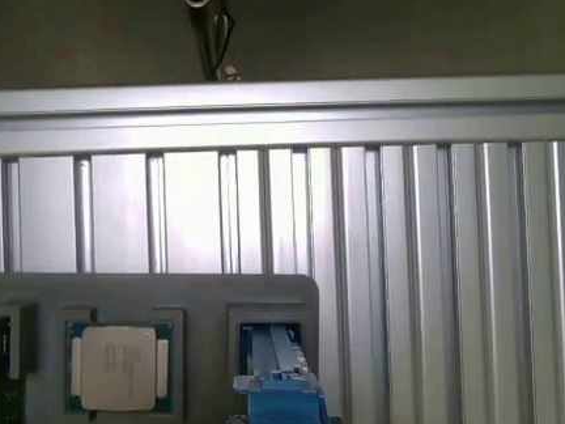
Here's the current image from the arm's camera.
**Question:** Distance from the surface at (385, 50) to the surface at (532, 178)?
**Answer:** Somewhere around 89.9 centimetres.

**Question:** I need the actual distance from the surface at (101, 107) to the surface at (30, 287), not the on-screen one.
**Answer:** About 10.3 centimetres apart.

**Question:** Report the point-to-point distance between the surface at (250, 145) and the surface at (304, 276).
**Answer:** Estimated: 7.7 centimetres.

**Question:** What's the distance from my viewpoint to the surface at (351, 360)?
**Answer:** Its depth is about 27.9 centimetres.

